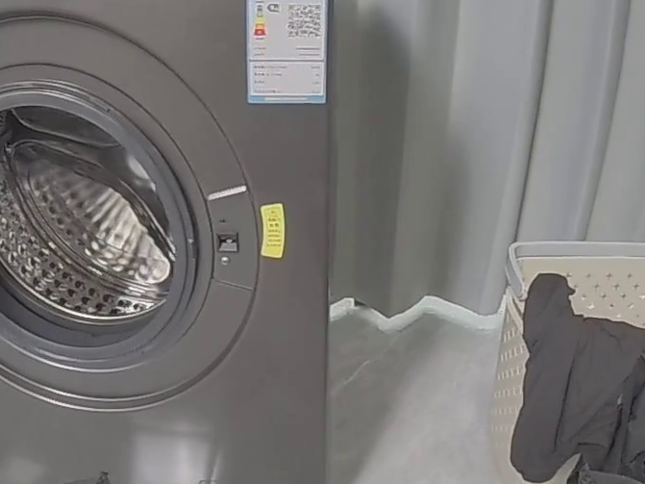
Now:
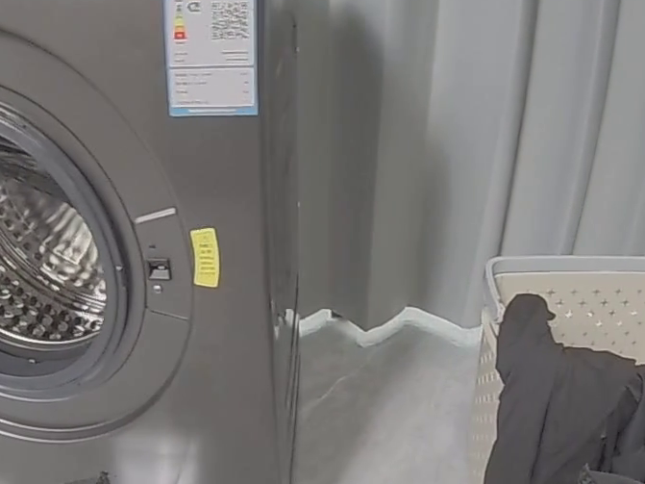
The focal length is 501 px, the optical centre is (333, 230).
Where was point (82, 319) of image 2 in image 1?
[124, 302]
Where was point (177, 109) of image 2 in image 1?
[254, 96]
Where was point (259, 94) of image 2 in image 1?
[327, 86]
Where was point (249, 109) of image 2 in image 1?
[318, 98]
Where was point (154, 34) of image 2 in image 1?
[236, 30]
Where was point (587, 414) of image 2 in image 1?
[606, 378]
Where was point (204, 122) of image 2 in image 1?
[277, 109]
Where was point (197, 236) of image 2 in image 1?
[266, 211]
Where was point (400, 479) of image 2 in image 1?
[426, 453]
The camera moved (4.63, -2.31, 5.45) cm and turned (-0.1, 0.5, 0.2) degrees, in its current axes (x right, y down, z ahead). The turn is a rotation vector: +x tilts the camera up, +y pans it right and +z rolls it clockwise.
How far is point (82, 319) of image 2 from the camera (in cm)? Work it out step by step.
Same point in image 1: (124, 302)
Lens distortion: too large to triangulate
Estimated depth: about 64.5 cm
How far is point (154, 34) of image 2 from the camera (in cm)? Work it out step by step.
Same point in image 1: (236, 30)
Lens distortion: too large to triangulate
Estimated depth: about 34.4 cm
